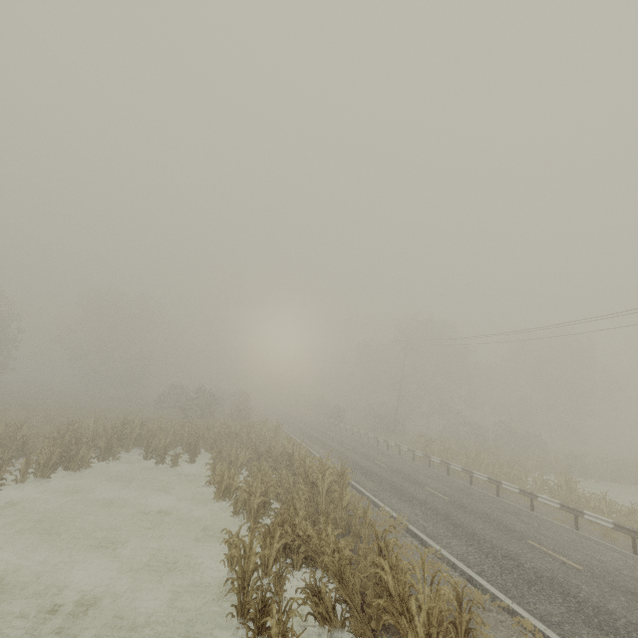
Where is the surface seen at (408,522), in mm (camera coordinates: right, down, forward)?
(3330, 7609, 11906)

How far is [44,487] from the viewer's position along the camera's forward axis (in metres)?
13.6

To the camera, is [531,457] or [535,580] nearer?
[535,580]

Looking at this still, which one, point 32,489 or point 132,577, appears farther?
point 32,489

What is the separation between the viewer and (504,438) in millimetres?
33531

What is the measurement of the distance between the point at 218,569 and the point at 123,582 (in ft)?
8.06

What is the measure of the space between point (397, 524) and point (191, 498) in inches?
361

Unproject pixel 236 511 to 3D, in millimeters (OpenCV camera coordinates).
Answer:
(-3078, 7218, 11938)

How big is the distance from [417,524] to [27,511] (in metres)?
14.3

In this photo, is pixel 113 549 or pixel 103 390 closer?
pixel 113 549

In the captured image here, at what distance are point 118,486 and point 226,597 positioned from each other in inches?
385

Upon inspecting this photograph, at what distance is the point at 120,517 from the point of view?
12008 millimetres

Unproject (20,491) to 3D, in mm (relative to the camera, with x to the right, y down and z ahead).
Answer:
(-12116, 7019, 12945)

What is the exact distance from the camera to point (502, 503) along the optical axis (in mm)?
15391

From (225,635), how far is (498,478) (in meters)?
17.5

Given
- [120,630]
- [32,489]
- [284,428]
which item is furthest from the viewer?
[284,428]

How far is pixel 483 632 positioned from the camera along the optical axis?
22.1 feet

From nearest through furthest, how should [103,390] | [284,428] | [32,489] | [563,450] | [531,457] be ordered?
[32,489] < [531,457] < [284,428] < [563,450] < [103,390]

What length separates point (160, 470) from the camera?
17562 millimetres

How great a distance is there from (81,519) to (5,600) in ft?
14.7

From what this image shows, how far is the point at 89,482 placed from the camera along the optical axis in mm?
14836
